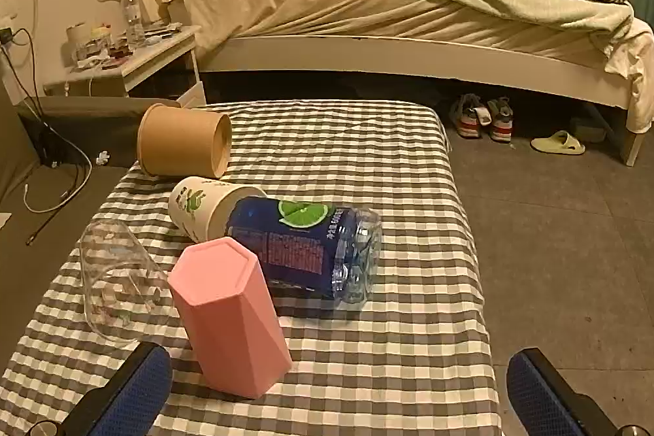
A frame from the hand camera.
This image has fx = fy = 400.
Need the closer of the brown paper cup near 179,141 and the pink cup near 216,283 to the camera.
The pink cup.
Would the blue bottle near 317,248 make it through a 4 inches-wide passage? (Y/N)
Y.
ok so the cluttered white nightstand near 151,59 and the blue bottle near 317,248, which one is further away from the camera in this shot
The cluttered white nightstand.
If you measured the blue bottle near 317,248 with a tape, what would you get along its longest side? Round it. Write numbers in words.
Four inches.
